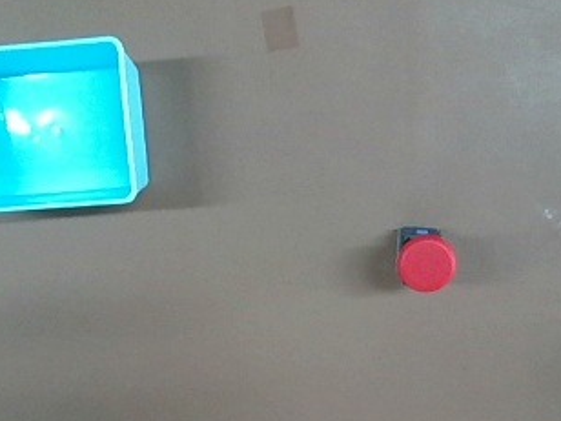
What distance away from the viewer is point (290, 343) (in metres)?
0.548

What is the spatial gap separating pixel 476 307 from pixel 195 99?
266 millimetres

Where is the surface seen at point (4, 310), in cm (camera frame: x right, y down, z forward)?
(-21.8, 8.0, 55.4)

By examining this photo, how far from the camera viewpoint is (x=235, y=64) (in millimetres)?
536

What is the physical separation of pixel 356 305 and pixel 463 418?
12.6 cm

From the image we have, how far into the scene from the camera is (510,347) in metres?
0.543

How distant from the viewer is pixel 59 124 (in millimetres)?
543

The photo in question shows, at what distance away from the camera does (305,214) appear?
541mm

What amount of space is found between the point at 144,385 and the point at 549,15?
0.415 meters

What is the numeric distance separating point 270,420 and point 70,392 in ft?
0.533

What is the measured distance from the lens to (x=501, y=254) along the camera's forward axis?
53.8 centimetres

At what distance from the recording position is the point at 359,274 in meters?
0.543

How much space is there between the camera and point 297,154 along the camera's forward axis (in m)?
0.538

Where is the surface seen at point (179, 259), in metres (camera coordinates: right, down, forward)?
(-0.078, 0.039, 0.547)

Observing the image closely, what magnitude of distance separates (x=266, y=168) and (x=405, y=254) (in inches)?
5.20

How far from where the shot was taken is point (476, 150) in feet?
1.751

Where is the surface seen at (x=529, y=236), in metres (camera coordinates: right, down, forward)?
(0.190, 0.020, 0.537)

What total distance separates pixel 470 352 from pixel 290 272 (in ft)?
0.508
